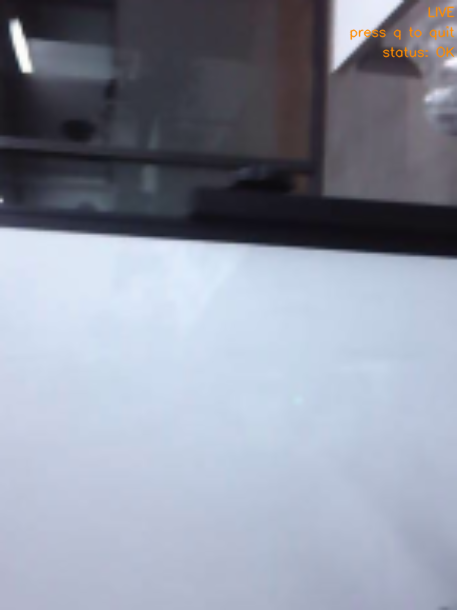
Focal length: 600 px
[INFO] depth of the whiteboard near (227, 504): 42 cm
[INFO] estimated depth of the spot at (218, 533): 41 cm
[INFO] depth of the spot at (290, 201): 44 cm
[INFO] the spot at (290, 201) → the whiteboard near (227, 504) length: 22 cm
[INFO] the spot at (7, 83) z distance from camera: 281 cm
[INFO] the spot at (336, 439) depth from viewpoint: 44 cm
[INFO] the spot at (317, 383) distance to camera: 44 cm
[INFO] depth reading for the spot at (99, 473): 40 cm
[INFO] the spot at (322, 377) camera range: 44 cm
